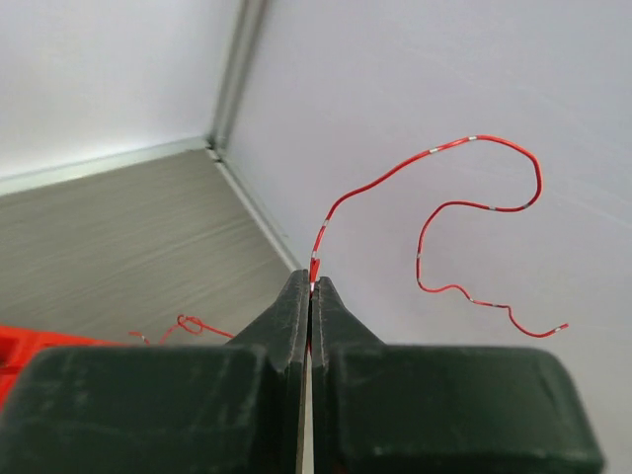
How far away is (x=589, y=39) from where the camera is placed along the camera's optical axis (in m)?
0.275

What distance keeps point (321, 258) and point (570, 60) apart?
38.9 cm

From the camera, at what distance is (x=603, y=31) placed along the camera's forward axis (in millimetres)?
267

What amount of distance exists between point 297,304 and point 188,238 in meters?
0.457

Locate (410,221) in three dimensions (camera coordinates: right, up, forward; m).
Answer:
(0.107, 0.017, 0.445)

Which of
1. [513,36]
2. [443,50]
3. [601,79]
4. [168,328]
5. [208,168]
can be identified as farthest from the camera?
[208,168]

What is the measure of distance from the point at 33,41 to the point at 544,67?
47.8cm

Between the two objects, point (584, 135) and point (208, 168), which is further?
point (208, 168)

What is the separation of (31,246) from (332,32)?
0.427 meters

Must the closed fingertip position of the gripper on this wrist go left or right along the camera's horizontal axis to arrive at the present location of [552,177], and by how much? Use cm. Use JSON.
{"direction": "right", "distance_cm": 20.0}

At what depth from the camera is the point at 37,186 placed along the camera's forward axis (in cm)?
48.9

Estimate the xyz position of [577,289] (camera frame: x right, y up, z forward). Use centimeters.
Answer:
(22.9, -4.7, 33.7)

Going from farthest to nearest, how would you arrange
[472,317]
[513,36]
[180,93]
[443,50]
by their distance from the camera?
[180,93] → [472,317] → [443,50] → [513,36]

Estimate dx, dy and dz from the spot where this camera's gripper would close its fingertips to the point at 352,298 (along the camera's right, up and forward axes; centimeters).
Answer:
(5.3, -7.2, 41.5)

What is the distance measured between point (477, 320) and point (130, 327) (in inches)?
15.35

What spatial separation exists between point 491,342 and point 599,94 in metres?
0.260

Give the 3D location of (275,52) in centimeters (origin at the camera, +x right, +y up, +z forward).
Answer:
(-5.7, 24.5, 51.2)

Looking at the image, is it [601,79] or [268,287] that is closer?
[601,79]

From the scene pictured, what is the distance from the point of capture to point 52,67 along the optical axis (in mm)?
418

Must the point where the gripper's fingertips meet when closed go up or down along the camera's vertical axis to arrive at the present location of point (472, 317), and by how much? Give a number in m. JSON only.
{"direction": "down", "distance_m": 0.072}

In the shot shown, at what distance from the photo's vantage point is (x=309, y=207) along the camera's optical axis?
568mm

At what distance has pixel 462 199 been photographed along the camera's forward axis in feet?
1.272

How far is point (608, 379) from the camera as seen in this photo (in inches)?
13.54

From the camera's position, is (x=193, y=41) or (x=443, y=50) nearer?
(x=443, y=50)

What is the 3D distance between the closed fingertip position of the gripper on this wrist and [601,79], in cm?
27.7

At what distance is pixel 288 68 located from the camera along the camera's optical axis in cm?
50.4

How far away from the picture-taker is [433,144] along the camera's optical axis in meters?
0.391
